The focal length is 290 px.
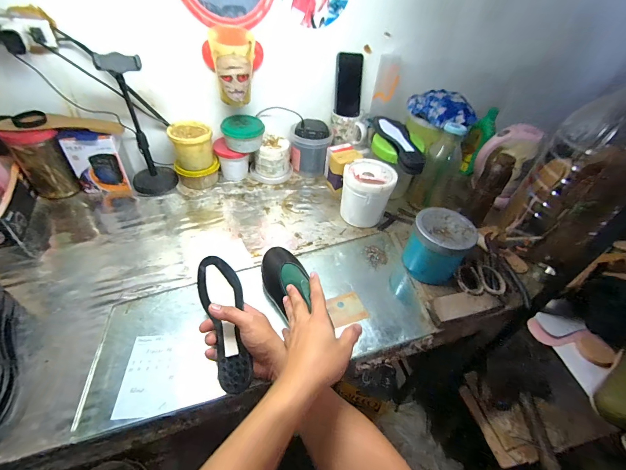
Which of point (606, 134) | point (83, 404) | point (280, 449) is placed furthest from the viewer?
point (606, 134)

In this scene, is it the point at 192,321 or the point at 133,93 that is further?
the point at 133,93

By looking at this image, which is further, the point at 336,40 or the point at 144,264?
the point at 336,40

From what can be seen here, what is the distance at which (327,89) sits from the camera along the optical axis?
0.848 metres

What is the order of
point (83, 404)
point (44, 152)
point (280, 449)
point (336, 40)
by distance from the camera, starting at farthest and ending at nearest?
point (336, 40), point (44, 152), point (83, 404), point (280, 449)

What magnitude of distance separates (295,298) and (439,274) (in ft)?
1.087

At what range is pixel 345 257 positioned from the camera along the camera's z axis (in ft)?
2.202

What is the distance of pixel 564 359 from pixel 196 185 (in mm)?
912

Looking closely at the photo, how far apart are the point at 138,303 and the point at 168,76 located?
82.1 cm

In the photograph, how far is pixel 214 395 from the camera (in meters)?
0.460

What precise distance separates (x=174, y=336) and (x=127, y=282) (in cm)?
16.5

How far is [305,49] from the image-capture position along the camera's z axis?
2.532ft

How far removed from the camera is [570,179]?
24.02 inches

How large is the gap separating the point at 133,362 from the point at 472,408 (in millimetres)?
813

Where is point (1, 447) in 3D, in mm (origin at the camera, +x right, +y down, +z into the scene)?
(-413, 281, 390)

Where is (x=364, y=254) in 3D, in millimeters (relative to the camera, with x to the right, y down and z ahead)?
(121, 46, 684)

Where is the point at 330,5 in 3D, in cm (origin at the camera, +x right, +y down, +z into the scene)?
(4.3, -56.0, 71.8)

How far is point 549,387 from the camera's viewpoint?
29.76 inches

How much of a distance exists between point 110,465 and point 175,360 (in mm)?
522

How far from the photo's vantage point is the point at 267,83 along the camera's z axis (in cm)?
80.1

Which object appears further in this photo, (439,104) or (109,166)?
(439,104)

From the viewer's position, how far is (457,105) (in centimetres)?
80.5

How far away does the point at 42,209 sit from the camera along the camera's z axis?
2.306 ft
